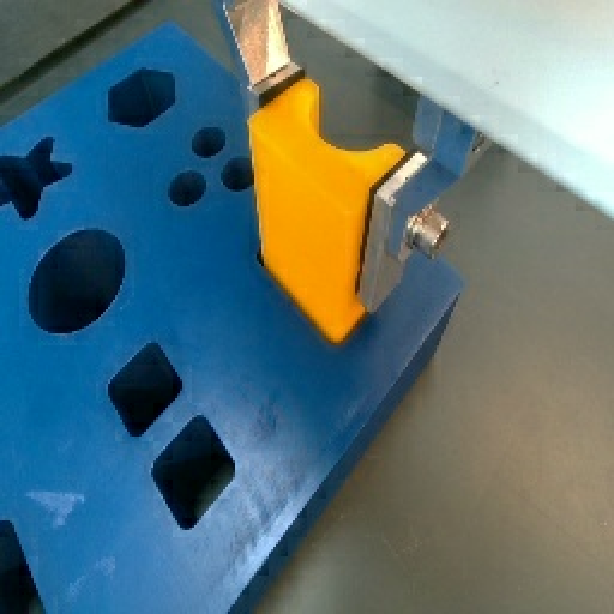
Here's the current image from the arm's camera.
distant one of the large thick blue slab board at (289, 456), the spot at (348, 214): The large thick blue slab board at (289, 456)
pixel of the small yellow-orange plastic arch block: (315, 217)
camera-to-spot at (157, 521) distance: 12 centimetres
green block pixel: No green block in this image
